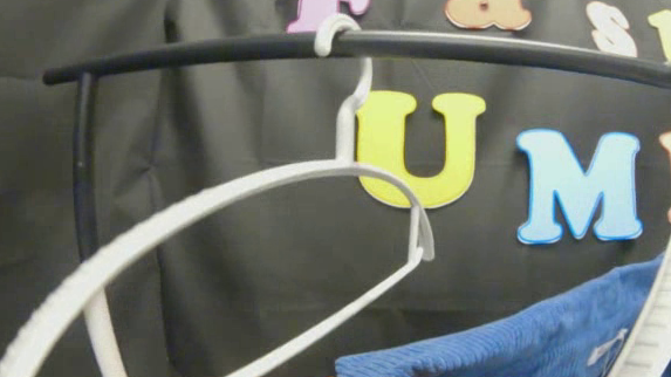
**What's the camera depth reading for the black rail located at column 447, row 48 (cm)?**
18.8 centimeters.

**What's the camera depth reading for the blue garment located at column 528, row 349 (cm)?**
14.6 centimeters.

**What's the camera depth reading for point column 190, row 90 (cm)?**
87.0 centimeters.

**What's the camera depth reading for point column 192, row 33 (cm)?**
91.0 centimeters.

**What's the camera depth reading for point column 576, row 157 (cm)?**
81.9 centimeters.

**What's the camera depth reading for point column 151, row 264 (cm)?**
82.5 centimeters.

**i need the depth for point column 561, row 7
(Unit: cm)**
88.2 centimeters.

